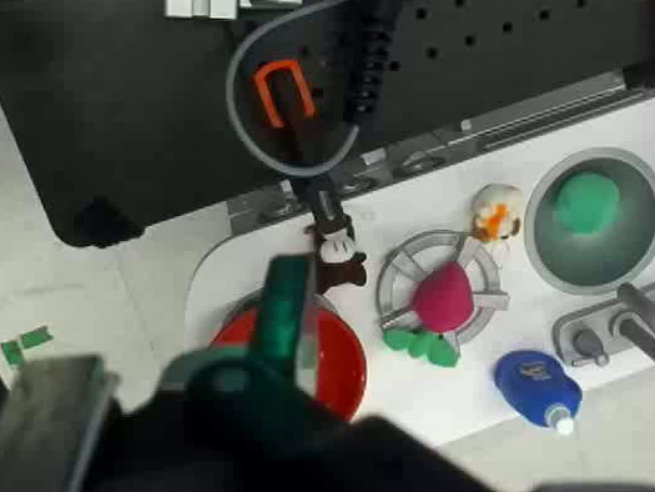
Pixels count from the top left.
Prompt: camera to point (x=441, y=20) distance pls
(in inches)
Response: 22.2 in

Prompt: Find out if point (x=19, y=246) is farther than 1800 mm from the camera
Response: no

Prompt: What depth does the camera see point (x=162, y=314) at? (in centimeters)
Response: 141.9 cm

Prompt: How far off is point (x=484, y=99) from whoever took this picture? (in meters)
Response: 0.589 m

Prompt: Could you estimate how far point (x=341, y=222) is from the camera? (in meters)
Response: 0.899 m

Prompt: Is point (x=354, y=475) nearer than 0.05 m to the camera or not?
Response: no

